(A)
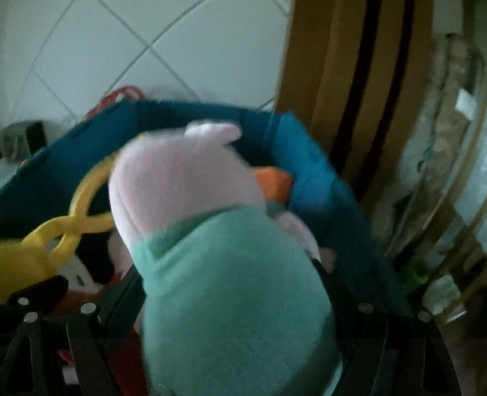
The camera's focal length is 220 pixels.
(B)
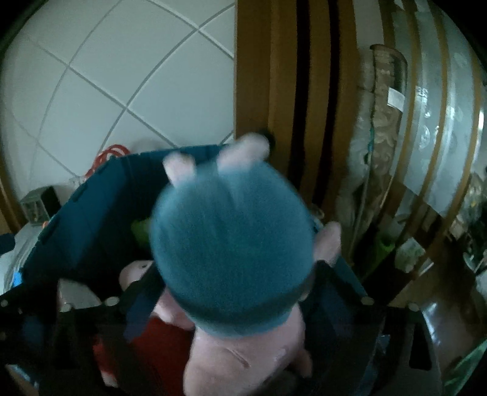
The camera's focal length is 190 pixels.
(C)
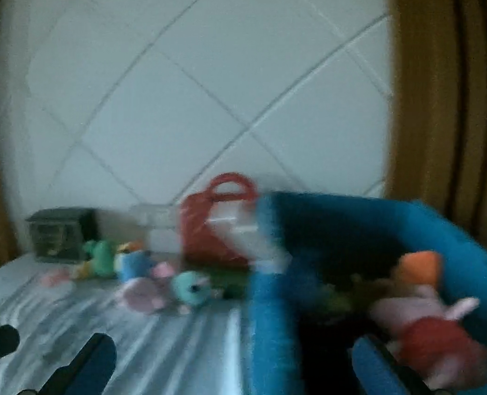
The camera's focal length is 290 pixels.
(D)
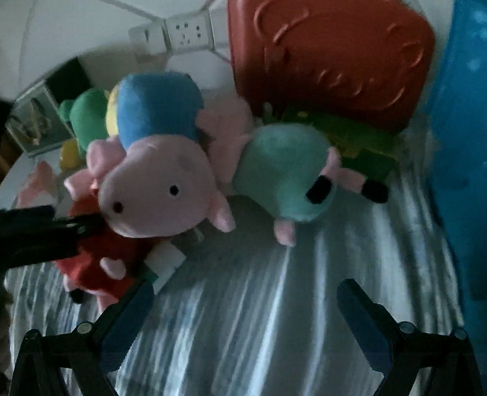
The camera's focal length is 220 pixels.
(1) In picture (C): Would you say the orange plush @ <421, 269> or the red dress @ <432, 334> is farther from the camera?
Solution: the orange plush
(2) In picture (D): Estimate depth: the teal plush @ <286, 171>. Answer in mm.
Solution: 182 mm
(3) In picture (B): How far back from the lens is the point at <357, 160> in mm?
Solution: 711 mm
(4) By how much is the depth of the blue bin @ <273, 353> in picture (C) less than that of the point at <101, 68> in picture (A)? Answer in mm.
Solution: 400 mm
